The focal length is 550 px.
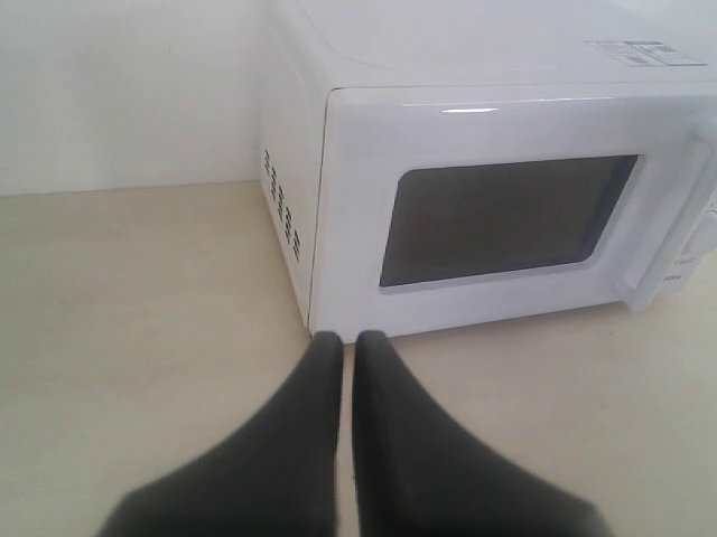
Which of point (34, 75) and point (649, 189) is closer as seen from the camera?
point (649, 189)

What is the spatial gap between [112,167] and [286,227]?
248 mm

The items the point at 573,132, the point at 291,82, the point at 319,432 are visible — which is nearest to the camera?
the point at 319,432

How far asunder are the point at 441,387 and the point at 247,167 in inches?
15.04

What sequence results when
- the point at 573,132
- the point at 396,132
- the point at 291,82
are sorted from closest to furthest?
the point at 396,132 → the point at 573,132 → the point at 291,82

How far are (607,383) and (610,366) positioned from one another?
0.023m

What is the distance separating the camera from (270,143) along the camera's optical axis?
60.6 cm

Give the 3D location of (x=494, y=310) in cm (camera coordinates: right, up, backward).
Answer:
(13.8, -6.7, -55.1)

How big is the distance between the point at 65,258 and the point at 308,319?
275 mm

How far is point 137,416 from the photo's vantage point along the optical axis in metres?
0.446

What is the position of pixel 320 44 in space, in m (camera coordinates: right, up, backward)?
(-0.028, 0.159, -0.440)

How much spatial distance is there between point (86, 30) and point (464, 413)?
0.520 m

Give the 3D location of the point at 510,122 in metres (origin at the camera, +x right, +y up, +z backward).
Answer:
(0.112, 0.088, -0.403)

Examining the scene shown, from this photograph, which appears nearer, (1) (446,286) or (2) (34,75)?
(1) (446,286)

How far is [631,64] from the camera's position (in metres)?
0.487

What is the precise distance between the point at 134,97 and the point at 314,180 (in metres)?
0.297

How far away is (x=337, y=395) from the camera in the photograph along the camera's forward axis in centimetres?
8.7

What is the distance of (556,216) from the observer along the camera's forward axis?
1.631ft

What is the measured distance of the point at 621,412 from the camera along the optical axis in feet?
1.652

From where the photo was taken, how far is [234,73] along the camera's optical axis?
0.631 metres

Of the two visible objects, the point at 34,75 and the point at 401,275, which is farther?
the point at 34,75

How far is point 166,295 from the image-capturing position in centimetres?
55.5

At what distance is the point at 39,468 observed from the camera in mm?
405
